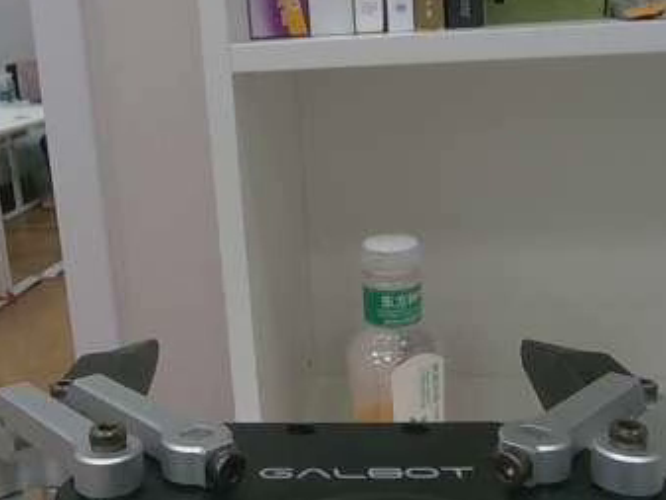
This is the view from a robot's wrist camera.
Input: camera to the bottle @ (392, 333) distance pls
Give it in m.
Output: Looks like 0.550 m.
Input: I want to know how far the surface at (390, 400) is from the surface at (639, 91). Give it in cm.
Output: Around 36.7 cm, point to point.
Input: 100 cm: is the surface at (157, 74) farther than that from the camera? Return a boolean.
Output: false
